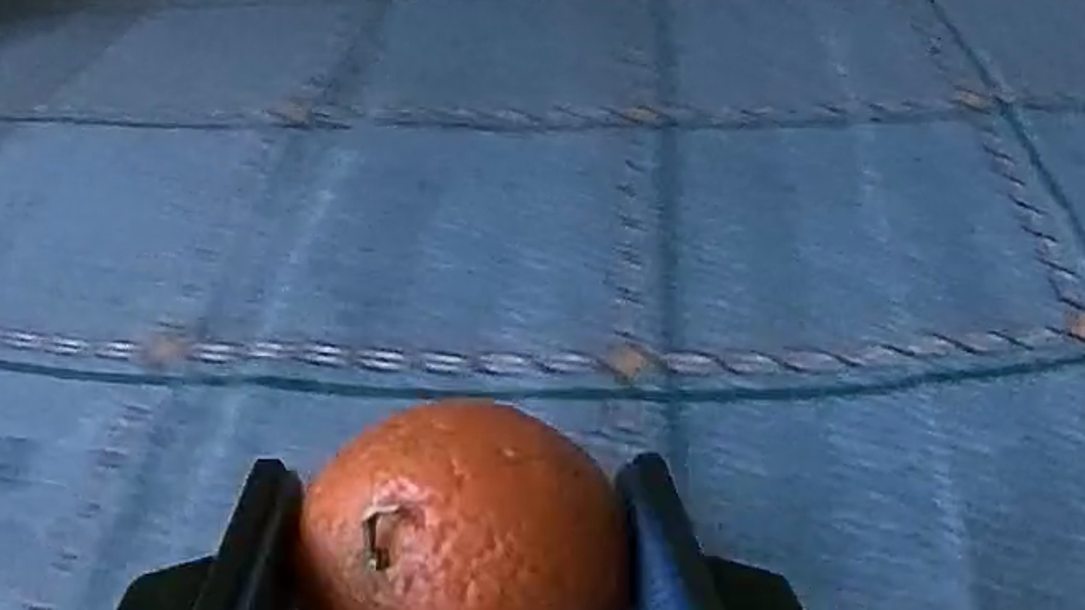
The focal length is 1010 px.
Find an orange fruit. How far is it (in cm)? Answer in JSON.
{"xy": [463, 569], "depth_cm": 9.5}
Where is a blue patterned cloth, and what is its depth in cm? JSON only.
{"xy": [1028, 318], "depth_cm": 24.2}
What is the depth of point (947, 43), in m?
0.377
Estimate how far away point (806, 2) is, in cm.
43.1
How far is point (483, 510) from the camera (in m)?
0.098
